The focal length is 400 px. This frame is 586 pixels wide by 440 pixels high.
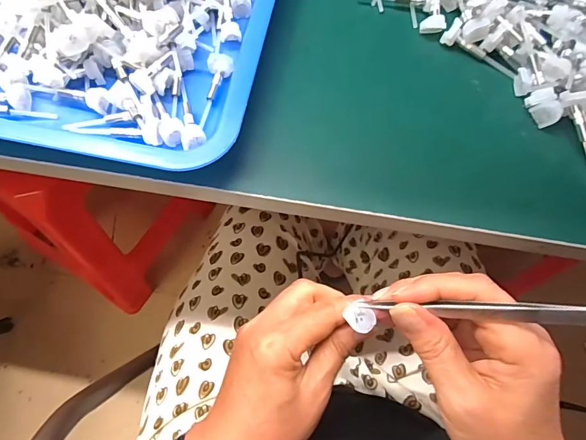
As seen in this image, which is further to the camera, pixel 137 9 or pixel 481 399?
pixel 137 9

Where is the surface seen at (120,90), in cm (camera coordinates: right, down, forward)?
(-12.1, -9.0, 27.4)

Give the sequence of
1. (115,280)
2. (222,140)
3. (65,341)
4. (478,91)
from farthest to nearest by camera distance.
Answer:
(65,341) → (115,280) → (478,91) → (222,140)

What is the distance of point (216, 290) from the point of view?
46.4cm

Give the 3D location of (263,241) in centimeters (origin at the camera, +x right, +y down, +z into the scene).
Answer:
(-3.9, 2.8, 51.0)

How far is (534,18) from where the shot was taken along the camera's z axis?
33.1cm

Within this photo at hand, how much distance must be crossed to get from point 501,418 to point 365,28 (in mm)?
287

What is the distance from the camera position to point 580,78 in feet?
0.976

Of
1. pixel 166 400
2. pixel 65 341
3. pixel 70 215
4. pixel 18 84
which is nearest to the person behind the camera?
pixel 18 84

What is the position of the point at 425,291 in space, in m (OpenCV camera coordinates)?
(0.071, 0.039, 0.223)

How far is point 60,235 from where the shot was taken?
24.11 inches

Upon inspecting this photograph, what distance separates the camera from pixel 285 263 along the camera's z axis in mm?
502

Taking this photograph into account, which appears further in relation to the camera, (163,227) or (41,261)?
(41,261)

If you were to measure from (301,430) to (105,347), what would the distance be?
85.4 cm

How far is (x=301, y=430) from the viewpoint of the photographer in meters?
0.233

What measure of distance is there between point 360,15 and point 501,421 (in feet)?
0.996

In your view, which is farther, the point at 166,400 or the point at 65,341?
the point at 65,341

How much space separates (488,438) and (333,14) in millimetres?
314

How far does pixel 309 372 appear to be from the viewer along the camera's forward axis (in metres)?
0.249

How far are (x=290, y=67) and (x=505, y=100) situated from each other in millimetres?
163

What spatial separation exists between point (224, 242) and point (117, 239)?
0.643m

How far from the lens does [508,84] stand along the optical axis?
31.9 cm

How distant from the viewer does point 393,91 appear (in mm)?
314
